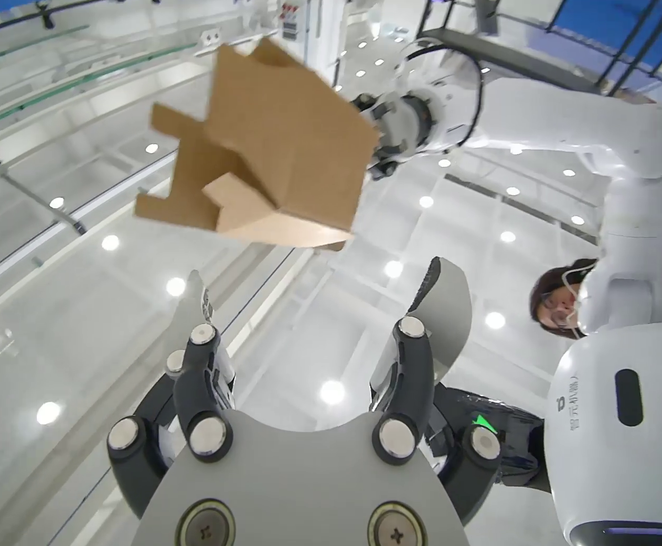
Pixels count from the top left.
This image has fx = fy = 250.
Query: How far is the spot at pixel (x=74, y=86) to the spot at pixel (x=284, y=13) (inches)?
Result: Approximately 127.3 in.
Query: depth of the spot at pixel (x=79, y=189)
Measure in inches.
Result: That's 131.7 in.
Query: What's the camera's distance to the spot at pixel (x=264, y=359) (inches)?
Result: Approximately 128.5 in.
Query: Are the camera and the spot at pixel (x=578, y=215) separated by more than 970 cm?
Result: No.
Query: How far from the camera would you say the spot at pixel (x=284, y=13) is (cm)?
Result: 274.3 cm, roughly.
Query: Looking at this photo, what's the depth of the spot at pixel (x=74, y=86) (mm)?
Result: The depth is 3205 mm.
